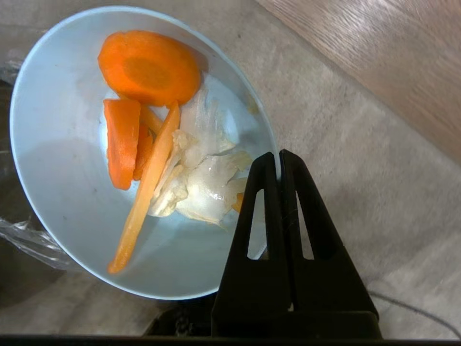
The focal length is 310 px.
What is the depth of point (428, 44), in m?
0.561
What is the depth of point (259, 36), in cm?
57.0
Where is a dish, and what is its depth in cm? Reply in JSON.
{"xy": [59, 159], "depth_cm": 14.7}
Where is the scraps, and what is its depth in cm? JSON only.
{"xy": [150, 67], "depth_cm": 12.9}
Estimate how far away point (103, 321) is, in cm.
84.0
